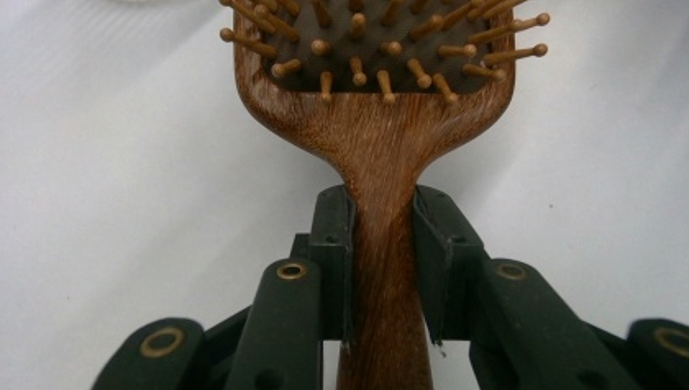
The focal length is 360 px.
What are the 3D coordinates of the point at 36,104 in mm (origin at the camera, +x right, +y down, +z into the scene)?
(-156, -46, 178)

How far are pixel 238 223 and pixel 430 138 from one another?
0.094m

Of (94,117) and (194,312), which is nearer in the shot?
(194,312)

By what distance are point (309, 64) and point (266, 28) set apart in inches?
0.48

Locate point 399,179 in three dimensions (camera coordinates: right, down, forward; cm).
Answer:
(1.3, -0.4, 8.2)

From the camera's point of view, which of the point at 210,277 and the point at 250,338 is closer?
the point at 250,338

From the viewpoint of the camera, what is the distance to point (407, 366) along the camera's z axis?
7.6cm

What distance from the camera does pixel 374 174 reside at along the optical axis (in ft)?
0.266

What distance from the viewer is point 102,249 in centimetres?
14.6

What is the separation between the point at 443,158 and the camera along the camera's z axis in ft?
0.500

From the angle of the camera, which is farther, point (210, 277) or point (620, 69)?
point (620, 69)

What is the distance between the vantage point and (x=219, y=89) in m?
0.174

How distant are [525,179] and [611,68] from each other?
0.075 metres

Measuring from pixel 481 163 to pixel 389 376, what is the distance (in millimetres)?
103

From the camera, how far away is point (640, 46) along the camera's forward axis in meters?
0.168

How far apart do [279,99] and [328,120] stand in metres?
0.012

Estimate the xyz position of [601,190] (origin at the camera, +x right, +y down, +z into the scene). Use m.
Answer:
(0.104, -0.002, 0.143)

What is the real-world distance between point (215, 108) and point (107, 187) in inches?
2.35

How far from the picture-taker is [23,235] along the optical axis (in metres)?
0.151

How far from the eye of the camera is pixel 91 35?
0.195 metres

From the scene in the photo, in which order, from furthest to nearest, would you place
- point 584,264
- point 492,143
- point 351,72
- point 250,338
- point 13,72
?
point 13,72, point 492,143, point 584,264, point 351,72, point 250,338

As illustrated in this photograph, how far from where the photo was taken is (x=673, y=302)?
0.414 feet

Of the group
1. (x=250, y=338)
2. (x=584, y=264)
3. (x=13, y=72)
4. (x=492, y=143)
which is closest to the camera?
(x=250, y=338)
